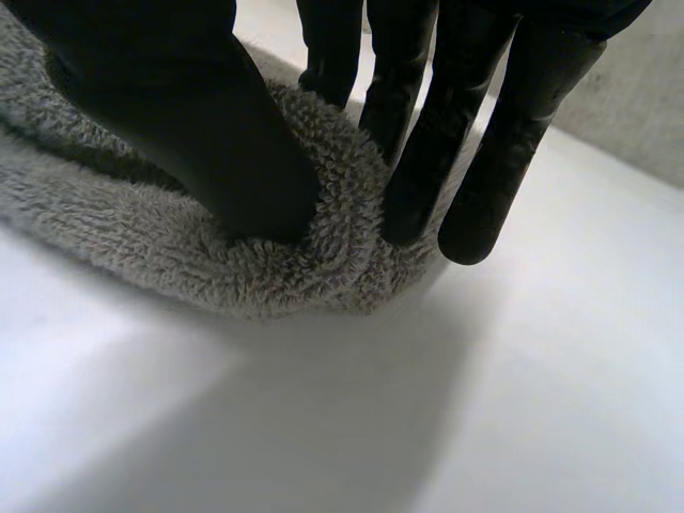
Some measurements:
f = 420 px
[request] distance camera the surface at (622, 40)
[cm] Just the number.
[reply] 53.5
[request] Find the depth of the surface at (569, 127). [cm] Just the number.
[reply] 60.2
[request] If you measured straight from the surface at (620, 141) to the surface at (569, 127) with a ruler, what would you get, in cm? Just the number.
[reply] 6.8
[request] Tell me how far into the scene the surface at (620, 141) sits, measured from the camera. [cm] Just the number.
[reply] 57.0
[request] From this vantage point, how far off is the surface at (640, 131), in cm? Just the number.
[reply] 55.4
